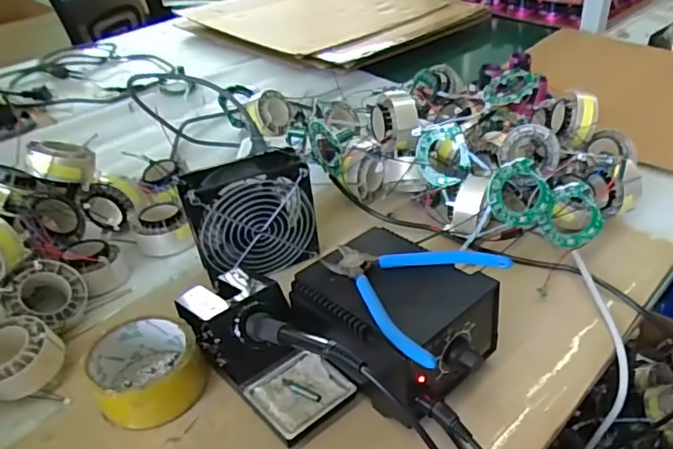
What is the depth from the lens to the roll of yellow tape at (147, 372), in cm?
44.4
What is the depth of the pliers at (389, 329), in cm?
42.1
